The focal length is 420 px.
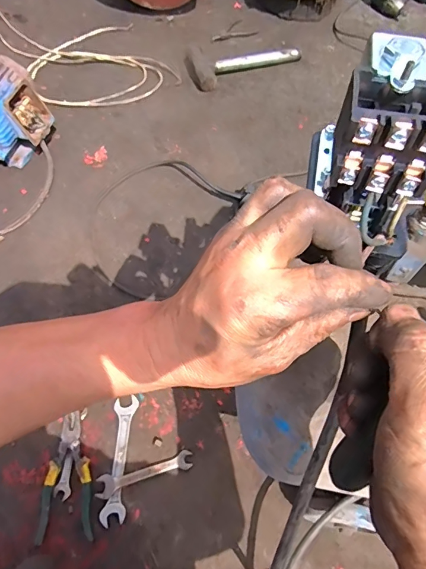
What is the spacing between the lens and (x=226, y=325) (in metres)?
0.199

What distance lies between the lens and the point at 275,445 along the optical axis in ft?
1.252

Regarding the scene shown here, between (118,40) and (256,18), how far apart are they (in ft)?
1.538

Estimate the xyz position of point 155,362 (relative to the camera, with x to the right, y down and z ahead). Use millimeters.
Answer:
(-33, 45, 240)

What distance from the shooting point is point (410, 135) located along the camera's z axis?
182 mm

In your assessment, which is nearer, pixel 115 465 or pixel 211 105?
pixel 115 465

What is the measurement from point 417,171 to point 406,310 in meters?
0.068

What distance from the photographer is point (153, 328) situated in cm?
24.6

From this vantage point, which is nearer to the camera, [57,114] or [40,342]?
[40,342]

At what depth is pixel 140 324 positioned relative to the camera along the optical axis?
0.818 feet

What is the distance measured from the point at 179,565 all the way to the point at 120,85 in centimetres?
118.3

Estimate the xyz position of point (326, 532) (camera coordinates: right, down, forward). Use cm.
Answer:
(16.9, 37.1, 62.4)

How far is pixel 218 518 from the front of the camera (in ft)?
2.077

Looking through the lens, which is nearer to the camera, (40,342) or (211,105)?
(40,342)

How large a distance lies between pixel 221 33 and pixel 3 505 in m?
1.379

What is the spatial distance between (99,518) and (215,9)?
1.498 m

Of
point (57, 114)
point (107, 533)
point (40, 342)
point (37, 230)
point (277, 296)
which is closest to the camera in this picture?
point (277, 296)

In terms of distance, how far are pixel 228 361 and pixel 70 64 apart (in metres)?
1.290

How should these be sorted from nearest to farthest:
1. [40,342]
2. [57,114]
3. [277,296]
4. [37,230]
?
[277,296]
[40,342]
[37,230]
[57,114]

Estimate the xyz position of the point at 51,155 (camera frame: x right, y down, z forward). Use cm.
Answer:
(-39.6, -31.6, 102.4)

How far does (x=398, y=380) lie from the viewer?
0.183 meters

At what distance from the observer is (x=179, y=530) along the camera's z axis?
0.625 m

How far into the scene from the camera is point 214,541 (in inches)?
24.32
